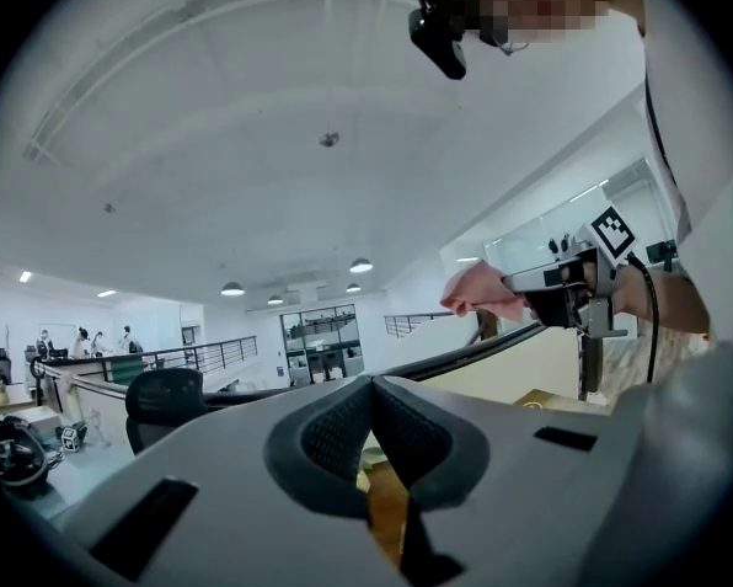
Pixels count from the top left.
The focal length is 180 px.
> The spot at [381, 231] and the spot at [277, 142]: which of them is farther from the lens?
My answer is the spot at [381, 231].
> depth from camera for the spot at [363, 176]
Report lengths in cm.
Maybe 277 cm.
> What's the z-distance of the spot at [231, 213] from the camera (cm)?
Somewhere near 281 cm.
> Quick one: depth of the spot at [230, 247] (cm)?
Around 369 cm.
